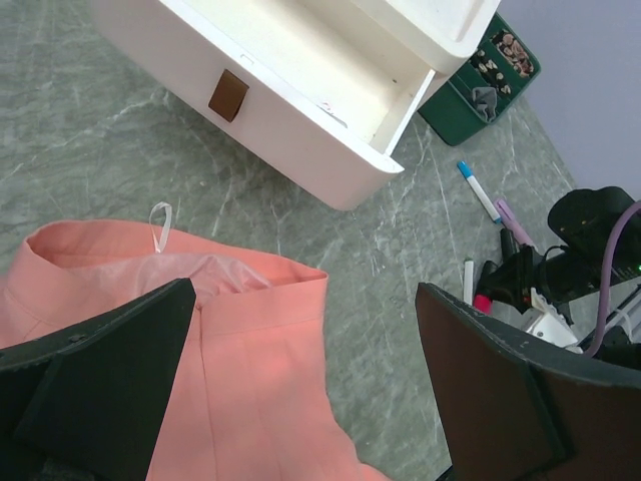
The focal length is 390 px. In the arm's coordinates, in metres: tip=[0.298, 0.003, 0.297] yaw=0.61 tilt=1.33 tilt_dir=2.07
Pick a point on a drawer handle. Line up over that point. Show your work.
Drawer handle: pixel (230, 92)
Going straight down, the gripper lands at: (202, 363)
Gap right in the picture ≈ -0.026 m (measured parallel to the ground, though from here the point appears right of the landing spot)
Gap up in the picture ≈ 0.168 m
Picture right, in the arm's axes = (cos(yaw), sin(yaw)) = (cos(0.61), sin(0.61)) = (0.820, 0.573)
Picture up, in the arm's axes = (-sin(yaw), cos(yaw)) = (-0.573, 0.820)
Move = gap right · picture right + gap up · picture up = -0.026 · (0.820, 0.573) + 0.168 · (-0.573, 0.820) = (-0.118, 0.123) m
Target = tip + move = (0.298, 0.003) + (-0.118, 0.123) = (0.180, 0.126) m
Length of the move = √((-0.118)² + 0.123²) = 0.170 m
Lined up before the move (within 0.02 m)? 0.170 ≥ 0.02, so no
